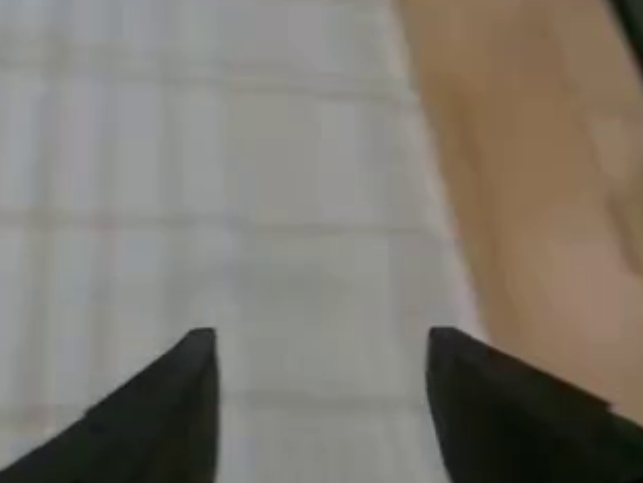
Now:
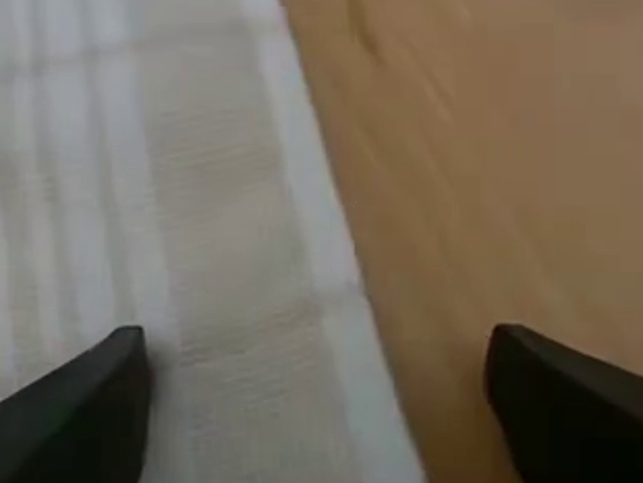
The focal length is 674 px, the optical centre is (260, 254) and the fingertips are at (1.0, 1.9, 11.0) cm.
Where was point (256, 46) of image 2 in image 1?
[440, 252]
